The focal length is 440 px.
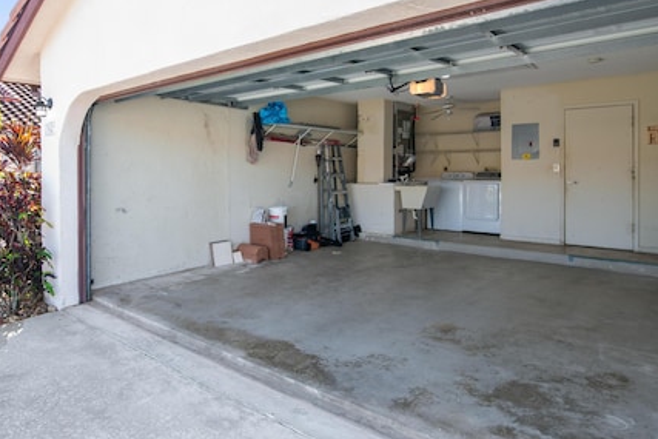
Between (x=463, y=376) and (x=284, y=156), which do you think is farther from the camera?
(x=284, y=156)

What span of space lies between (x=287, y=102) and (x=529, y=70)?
4.22 m

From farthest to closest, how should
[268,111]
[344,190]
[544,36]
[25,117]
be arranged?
[25,117] > [344,190] > [268,111] > [544,36]

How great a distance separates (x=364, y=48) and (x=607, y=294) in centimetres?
467

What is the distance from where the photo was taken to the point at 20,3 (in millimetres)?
4532

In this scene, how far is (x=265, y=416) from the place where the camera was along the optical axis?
324 cm

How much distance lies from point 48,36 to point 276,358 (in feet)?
15.6

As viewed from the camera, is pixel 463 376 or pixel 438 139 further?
pixel 438 139

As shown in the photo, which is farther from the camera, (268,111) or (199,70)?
(268,111)

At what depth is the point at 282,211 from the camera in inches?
329

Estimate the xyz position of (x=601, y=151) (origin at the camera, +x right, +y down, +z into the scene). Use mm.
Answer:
(4842, -1270, 8704)

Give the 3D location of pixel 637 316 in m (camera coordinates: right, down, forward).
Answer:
(3.30, 1.02, 5.49)

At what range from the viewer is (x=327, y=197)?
995 centimetres

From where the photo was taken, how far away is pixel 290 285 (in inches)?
253

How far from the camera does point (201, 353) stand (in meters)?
4.23

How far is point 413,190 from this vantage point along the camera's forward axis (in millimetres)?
9726

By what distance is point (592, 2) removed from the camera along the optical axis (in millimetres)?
2986

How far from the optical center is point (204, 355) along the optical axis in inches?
165

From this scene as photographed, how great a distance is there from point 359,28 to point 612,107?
24.5 ft

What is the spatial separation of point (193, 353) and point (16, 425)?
156 cm

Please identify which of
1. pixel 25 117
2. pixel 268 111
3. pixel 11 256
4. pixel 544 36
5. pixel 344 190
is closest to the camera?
pixel 544 36

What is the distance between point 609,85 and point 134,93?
8.08 meters

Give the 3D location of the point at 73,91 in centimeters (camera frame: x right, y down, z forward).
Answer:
(-298, -148, 472)
